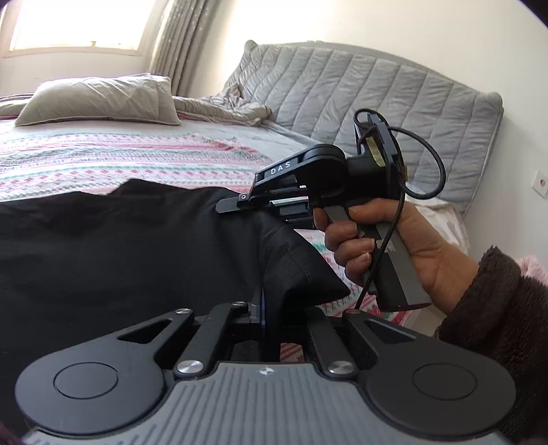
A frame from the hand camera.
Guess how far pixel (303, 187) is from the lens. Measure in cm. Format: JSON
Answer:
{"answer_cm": 22.2}
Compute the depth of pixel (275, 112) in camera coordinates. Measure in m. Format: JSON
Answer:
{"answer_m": 1.236}
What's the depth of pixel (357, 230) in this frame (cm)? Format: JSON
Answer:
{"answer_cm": 21.6}
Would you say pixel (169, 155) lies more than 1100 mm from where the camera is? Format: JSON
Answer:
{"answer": false}
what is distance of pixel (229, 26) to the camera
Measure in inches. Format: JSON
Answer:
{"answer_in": 63.4}
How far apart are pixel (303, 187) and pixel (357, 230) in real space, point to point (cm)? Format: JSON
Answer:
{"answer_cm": 6.1}
